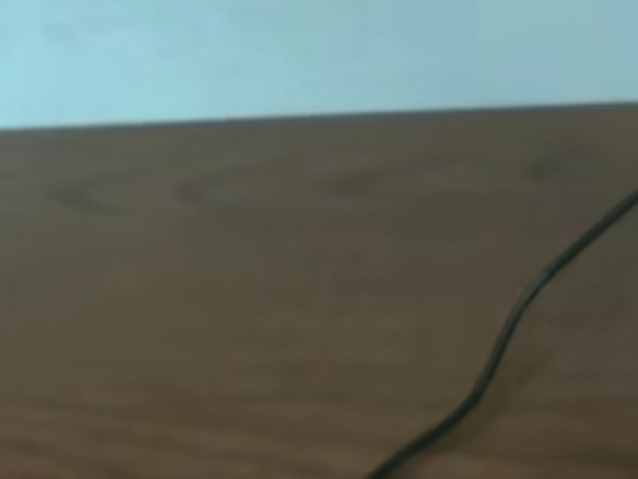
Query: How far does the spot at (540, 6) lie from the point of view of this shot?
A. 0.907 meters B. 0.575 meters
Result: B.
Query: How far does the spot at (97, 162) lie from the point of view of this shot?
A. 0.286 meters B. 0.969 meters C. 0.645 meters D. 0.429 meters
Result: C.
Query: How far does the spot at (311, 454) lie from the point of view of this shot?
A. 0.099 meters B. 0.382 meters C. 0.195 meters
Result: B.
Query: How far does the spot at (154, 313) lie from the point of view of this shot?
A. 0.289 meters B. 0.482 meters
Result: B.
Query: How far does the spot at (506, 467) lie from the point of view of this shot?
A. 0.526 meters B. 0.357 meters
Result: B.
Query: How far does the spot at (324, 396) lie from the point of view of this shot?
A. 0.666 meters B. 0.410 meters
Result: B.
